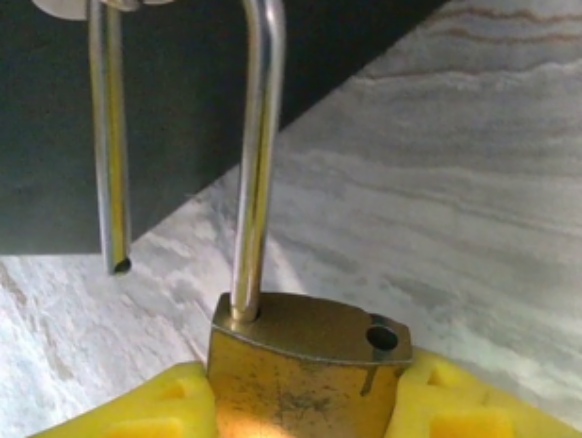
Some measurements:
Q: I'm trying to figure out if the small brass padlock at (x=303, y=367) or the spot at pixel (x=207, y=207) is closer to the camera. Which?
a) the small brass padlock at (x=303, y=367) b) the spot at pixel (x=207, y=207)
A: a) the small brass padlock at (x=303, y=367)
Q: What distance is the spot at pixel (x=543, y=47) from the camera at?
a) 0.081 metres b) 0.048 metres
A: a) 0.081 metres
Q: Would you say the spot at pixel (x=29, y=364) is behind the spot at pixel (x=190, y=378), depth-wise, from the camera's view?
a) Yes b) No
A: a) Yes
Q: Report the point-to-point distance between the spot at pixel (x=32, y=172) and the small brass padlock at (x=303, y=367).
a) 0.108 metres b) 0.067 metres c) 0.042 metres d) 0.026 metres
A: b) 0.067 metres
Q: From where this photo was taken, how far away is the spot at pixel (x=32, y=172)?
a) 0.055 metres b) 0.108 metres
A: b) 0.108 metres
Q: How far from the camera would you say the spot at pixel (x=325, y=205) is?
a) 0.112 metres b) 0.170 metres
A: a) 0.112 metres
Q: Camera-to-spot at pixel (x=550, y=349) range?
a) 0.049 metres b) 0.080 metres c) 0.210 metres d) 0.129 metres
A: b) 0.080 metres
